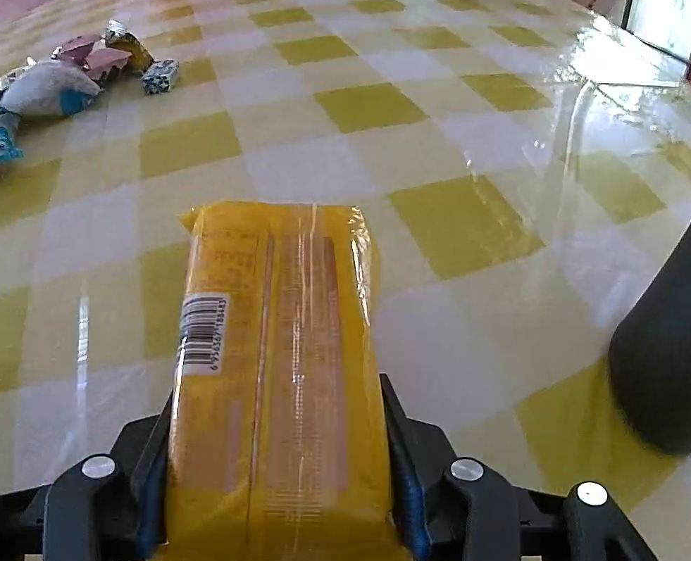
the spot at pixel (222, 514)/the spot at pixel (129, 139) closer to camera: The spot at pixel (222, 514).
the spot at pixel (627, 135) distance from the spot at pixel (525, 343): 8.7 inches.
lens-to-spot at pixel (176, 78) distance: 11.1 inches.
